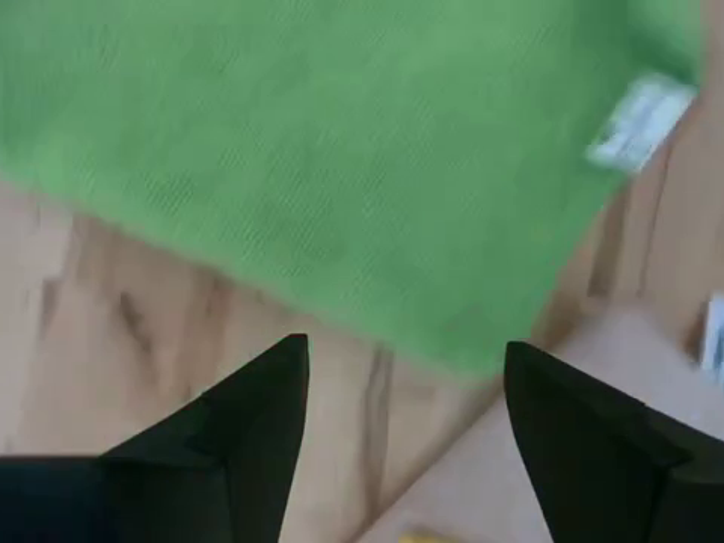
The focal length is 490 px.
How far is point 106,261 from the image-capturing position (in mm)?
142

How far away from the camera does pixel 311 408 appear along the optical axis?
0.155m

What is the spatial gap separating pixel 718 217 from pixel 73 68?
202 millimetres

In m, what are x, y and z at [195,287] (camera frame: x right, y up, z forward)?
(-0.050, -0.005, 0.146)

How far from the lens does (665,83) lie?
0.498 feet

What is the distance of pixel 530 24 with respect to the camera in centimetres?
14.5

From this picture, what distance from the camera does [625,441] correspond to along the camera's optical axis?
65mm

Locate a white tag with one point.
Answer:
(641, 122)

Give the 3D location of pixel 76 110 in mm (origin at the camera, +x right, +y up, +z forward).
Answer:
(-73, 41, 123)

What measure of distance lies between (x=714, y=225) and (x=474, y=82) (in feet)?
0.323

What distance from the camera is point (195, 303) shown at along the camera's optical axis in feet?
0.481

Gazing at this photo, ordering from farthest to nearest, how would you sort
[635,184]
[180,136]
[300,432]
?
[635,184]
[180,136]
[300,432]

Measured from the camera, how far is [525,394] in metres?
0.094

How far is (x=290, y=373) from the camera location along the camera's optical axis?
8.4cm

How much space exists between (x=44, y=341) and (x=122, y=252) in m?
0.035

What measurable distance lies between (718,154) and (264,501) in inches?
7.00

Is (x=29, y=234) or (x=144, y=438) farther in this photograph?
(x=29, y=234)

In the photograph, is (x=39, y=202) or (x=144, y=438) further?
(x=39, y=202)
